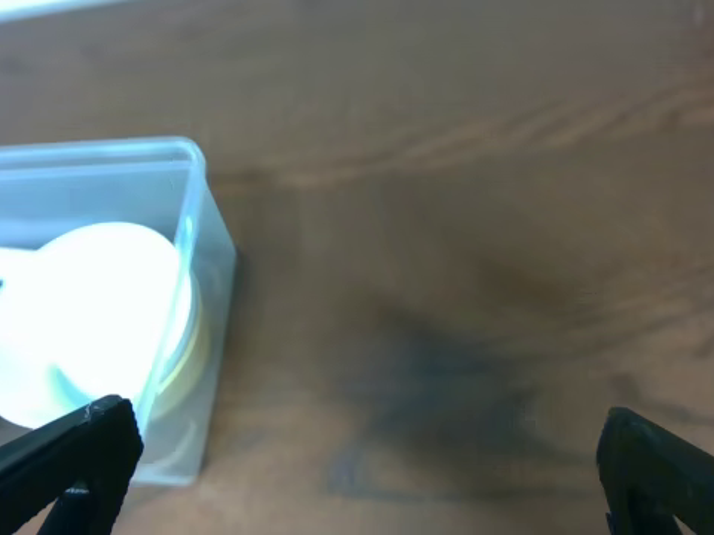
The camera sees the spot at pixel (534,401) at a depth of 276 mm.
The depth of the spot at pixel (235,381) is 303 mm.
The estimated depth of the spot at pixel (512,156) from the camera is 371 mm.
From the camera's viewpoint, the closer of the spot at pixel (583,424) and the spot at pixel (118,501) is the spot at pixel (118,501).
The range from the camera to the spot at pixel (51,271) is 274 mm.
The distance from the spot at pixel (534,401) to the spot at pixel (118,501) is 239 mm.
